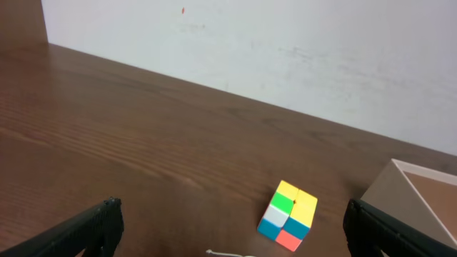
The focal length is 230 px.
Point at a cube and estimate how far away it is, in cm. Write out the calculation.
Pixel: (286, 222)
Opposite edges: (276, 241), (302, 190)
Size in the image = sqrt((302 - 276)^2 + (241 - 190)^2) = 57 px
Real size ≈ 6.8 cm
Distance from the camera = focal length * real size / size in the image = 230 * 6.8 / 57 = 27.4 cm
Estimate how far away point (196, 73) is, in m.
0.612
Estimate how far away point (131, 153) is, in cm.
34.8
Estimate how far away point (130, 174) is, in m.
0.313
